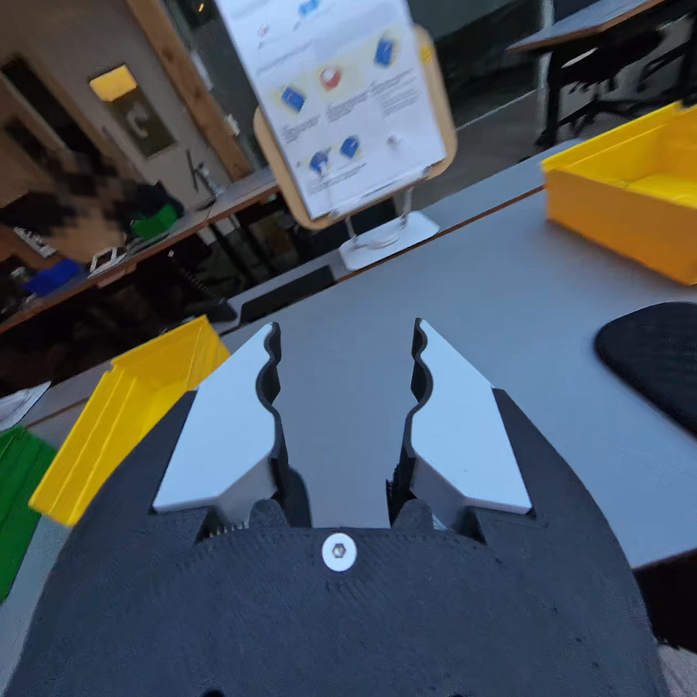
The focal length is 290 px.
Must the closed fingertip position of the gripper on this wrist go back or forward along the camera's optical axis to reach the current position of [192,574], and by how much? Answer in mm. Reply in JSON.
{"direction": "back", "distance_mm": 105}

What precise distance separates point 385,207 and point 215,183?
1267mm

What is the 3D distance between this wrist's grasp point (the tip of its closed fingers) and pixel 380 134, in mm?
550

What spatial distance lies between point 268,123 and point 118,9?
4.457 metres

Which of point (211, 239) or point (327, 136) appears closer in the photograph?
point (327, 136)

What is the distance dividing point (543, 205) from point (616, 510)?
0.570m

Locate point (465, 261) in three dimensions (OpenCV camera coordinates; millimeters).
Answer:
(220, -164, 552)

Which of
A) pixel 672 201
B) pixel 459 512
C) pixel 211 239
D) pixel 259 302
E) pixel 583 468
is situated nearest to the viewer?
pixel 459 512

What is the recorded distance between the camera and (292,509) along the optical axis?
32.4 cm

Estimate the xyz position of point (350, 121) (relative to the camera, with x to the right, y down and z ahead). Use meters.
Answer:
(0.004, -0.414, 0.533)

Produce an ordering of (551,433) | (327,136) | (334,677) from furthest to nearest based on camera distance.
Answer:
1. (327,136)
2. (551,433)
3. (334,677)

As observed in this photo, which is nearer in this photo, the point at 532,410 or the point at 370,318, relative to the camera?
the point at 532,410

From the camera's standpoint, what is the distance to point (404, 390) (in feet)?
1.320

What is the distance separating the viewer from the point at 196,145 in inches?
146.67

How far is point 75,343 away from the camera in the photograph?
2653mm

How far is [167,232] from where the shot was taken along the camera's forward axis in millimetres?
1809

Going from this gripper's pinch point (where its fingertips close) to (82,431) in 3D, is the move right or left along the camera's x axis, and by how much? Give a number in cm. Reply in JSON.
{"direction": "left", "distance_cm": 41.3}

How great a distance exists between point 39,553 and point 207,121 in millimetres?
2771

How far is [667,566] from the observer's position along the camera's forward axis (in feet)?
0.722

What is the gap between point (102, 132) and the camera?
3.416 m

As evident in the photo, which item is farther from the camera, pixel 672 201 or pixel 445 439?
pixel 672 201

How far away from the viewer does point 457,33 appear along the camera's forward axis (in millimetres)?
3314

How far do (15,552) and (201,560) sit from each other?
0.690 m

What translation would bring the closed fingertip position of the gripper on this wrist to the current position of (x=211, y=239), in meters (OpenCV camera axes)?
(-2.004, -1.586, 4.137)

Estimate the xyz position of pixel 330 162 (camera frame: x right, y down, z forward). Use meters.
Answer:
(-0.033, -0.352, 0.555)

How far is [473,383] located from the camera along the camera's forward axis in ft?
0.305

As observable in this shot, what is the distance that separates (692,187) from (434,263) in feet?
1.320
